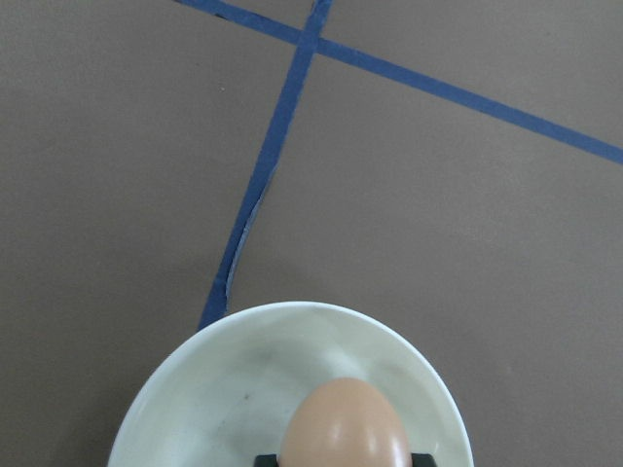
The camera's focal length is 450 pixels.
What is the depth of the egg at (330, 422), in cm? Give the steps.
Actual span ~ 4.1 cm
Edges: (289, 422), (401, 422)
Apparent span = 401 - 289 = 112 px
Distance = focal length * actual span / apparent span = 450 * 4.1 / 112 = 16.5 cm
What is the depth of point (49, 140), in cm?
20.7
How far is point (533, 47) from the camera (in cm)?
27.1
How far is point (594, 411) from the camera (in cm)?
22.0
